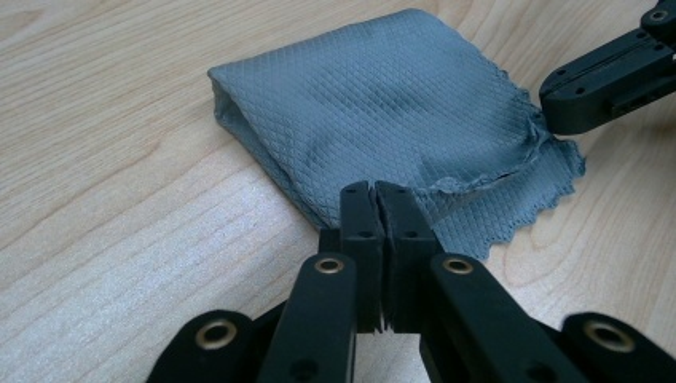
The distance from the camera to the cloth at <383, 104> is 0.134 metres.
As for the surface at <378, 24> and the surface at <557, 260>, the farther away is the surface at <378, 24>.
The range from the camera to the surface at <31, 179> is 0.116 metres.
Of the surface at <399, 302> and the surface at <656, 294>, the one sitting further away is the surface at <656, 294>.
In this image, the depth of the surface at <394, 37> is roughly 0.156 metres.
